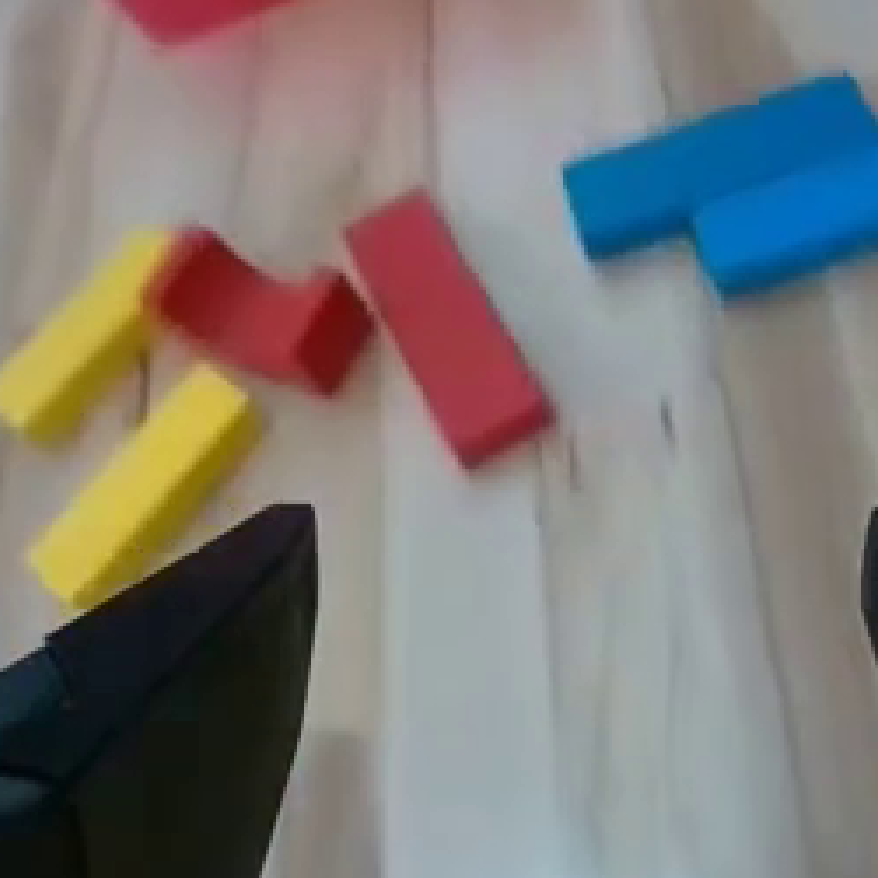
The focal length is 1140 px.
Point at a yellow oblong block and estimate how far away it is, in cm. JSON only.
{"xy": [96, 554], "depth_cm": 31.6}
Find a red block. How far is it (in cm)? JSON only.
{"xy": [428, 295], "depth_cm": 33.3}
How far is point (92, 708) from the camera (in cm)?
6.4
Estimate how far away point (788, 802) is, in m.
0.254
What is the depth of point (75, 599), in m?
0.313
